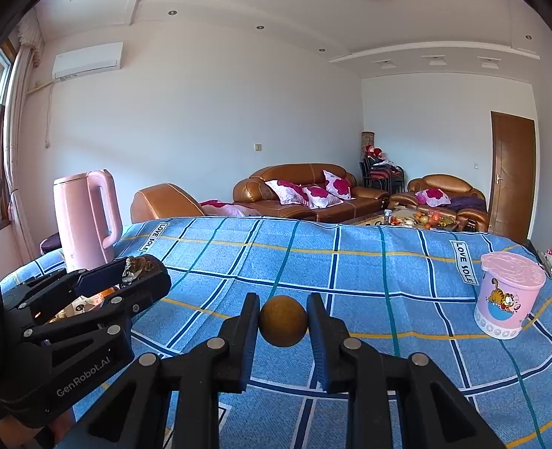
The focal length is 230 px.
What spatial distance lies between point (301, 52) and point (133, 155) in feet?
9.440

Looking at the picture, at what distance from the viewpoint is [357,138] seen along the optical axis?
4.001 metres

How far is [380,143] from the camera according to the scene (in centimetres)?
389.6

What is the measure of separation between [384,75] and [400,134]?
1.293 m

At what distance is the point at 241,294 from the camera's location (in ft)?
0.973

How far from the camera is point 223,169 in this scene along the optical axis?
2.574 m

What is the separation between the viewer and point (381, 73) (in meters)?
3.332

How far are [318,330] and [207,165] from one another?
2.591m

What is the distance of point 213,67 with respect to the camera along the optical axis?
2.182m

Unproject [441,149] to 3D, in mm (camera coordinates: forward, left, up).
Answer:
(2983, -2782, 1340)

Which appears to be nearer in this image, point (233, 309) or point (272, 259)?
point (233, 309)

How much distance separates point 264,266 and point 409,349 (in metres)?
0.237

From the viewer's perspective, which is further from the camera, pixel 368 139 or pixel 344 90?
pixel 368 139

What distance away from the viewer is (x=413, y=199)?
2.794 m

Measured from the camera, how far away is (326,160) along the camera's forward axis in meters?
3.563

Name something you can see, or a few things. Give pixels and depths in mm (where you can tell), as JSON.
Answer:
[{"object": "small round tan-brown fruit", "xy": [283, 321], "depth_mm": 103}, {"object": "cartoon cat", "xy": [506, 295]}]

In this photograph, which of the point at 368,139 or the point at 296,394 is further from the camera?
the point at 368,139

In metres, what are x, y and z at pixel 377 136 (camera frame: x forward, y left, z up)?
(3.904, -1.957, 1.743)
